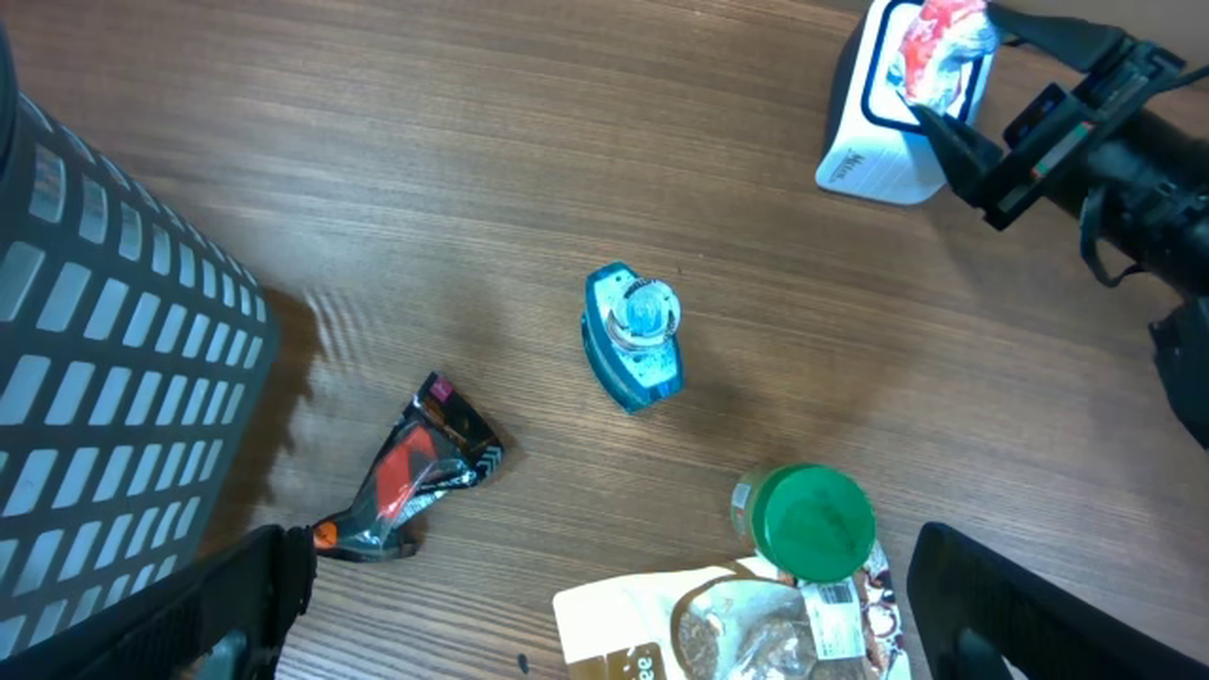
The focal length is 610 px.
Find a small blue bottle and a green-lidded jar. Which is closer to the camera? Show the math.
Small blue bottle: at (631, 314), depth: about 27.1 cm
Green-lidded jar: at (803, 518), depth: about 35.0 cm
Compare the depths: 27.1 < 35.0
Closer: small blue bottle
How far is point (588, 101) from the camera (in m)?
0.48
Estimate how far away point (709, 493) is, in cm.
43.2
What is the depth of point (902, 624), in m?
0.42
